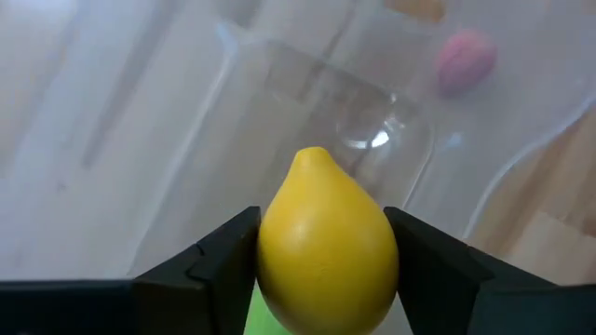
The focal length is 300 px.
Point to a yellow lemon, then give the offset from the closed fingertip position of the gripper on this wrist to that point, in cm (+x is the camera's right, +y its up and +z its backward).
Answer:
(327,246), offset (-0.3, -0.1, 2.9)

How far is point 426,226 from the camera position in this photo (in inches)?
3.51

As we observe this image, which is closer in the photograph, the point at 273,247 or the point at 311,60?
the point at 273,247

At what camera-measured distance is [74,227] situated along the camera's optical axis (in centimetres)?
17.0

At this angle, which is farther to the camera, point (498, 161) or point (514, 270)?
point (498, 161)

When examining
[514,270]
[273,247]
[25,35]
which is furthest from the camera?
[25,35]

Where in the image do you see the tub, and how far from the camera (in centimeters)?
(280,85), 16.7 centimeters

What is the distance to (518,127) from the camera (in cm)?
15.7

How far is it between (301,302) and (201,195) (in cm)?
10.4

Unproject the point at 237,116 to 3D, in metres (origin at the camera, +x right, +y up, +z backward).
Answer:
(-0.035, 0.030, -0.167)

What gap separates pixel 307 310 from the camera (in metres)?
0.08

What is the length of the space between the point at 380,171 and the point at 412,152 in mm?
20

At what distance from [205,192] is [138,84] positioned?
7.4cm

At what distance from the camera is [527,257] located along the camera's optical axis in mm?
153

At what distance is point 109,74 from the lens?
0.17 metres

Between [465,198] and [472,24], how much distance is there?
0.09 meters

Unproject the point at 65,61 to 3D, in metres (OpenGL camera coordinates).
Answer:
(-0.138, 0.064, -0.176)

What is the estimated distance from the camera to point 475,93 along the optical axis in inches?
6.29

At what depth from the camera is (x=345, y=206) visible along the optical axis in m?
0.09
